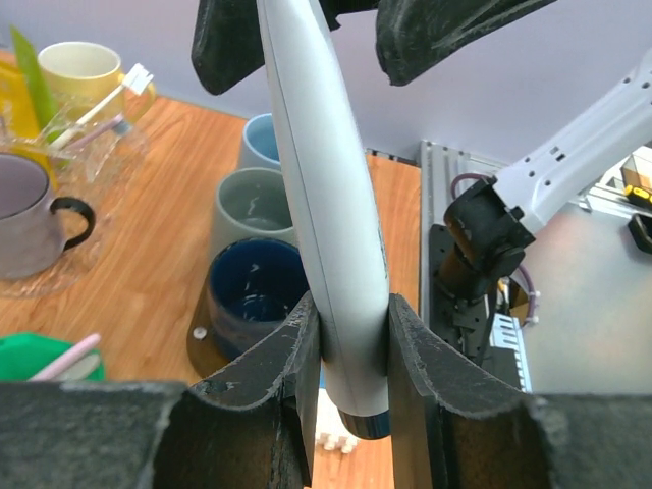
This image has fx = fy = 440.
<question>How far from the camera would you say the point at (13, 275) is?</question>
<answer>43.1cm</answer>
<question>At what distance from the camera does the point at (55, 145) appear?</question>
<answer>45.9cm</answer>
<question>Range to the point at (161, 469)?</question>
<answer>3.2cm</answer>
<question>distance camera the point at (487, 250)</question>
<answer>43.5cm</answer>
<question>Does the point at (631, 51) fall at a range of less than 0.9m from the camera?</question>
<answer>yep</answer>
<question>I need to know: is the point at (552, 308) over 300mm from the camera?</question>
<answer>yep</answer>
